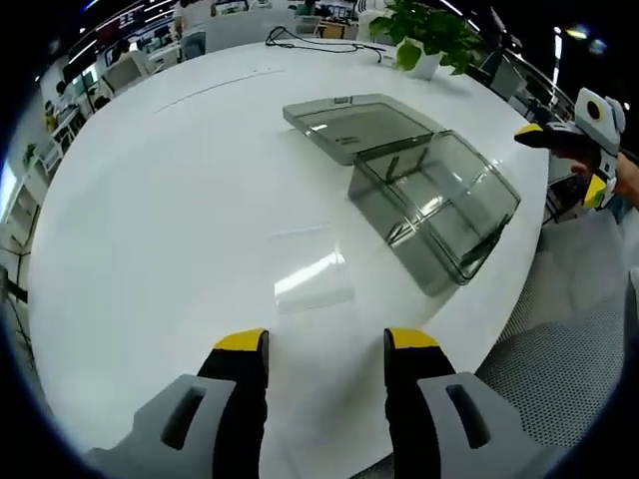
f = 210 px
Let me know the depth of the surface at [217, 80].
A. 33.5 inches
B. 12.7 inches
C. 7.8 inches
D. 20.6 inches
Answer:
B
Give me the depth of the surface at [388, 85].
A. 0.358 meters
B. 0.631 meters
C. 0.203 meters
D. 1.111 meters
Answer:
A
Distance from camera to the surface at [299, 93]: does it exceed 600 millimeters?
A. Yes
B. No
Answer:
B
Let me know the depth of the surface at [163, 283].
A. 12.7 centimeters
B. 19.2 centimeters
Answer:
A
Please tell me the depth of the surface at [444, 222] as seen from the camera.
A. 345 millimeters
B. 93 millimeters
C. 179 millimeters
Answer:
C
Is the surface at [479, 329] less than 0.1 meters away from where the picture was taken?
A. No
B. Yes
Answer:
A
